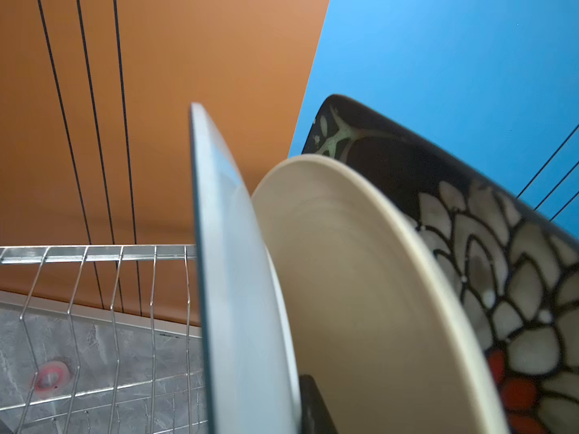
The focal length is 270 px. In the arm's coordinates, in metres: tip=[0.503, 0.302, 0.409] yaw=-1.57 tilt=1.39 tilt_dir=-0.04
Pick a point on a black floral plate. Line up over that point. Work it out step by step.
Black floral plate: at (527, 293)
Going straight down, the gripper lands: below the picture
Error right in the picture ≈ 0.059 m
Error up in the picture ≈ 0.005 m
Picture right, in the arm's axes = (cos(yaw), sin(yaw)) = (cos(-1.57), sin(-1.57)) = (0.001, -1.000)
Picture up, in the arm's axes = (-sin(yaw), cos(yaw)) = (1.000, 0.001)
Move = error right × picture right + error up × picture up = 0.059 × (0.001, -1.000) + 0.005 × (1.000, 0.001) = (0.005, -0.059) m
Target = tip + move = (0.503, 0.302) + (0.005, -0.059) = (0.508, 0.243) m
Distance to move = √(0.005² + (-0.059)²) = 0.059 m
Lined up to begin with (within 0.02 m)? 0.059 ≥ 0.02, so no
